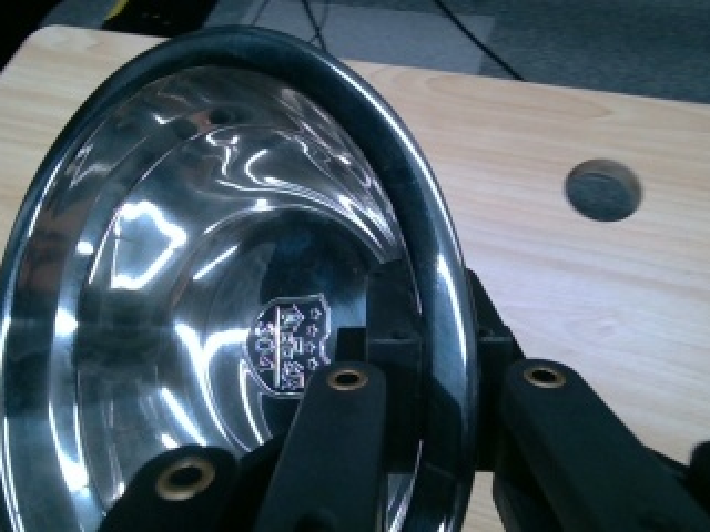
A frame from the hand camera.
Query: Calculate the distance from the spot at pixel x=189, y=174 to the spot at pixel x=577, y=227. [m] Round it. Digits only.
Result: 0.25
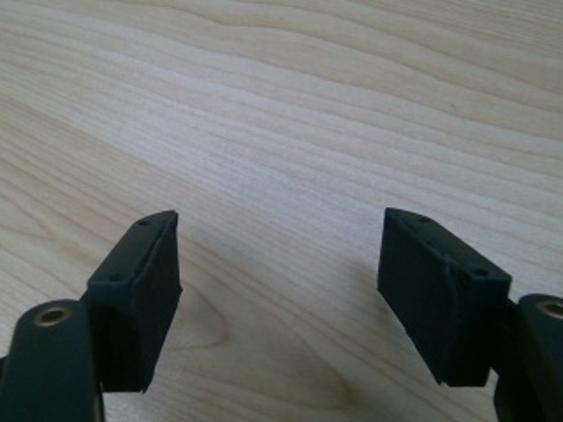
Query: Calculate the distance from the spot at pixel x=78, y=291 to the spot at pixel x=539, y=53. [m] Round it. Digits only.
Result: 0.19
